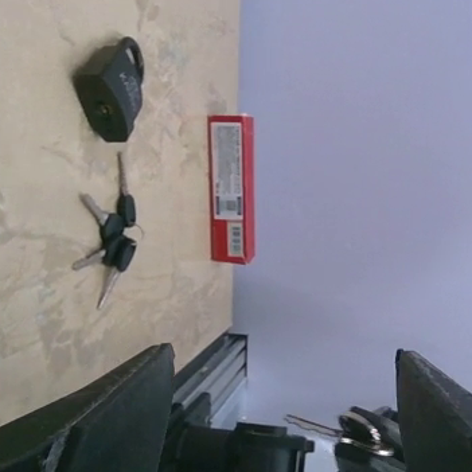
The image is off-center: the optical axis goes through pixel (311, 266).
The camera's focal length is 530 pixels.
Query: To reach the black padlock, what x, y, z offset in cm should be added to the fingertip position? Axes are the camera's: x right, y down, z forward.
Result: [-13.3, -15.5, 21.8]
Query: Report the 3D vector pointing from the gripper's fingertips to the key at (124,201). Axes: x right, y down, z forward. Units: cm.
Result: [-14.9, -8.0, 29.3]
